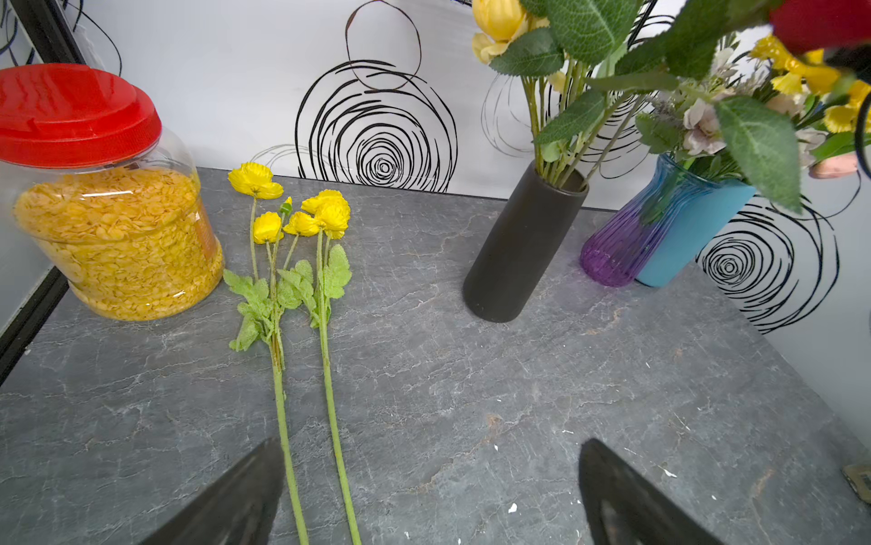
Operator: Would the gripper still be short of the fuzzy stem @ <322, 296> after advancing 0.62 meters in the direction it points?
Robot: No
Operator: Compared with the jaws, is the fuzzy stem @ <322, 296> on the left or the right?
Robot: left
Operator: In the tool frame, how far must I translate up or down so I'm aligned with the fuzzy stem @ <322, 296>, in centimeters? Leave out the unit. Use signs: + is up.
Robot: -10.7
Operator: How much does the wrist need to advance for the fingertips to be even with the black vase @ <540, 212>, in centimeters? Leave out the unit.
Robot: 26.5
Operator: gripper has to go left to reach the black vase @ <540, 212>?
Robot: No
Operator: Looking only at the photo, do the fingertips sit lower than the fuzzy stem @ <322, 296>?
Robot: Yes
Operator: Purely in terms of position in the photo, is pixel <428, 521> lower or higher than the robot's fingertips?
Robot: Lower
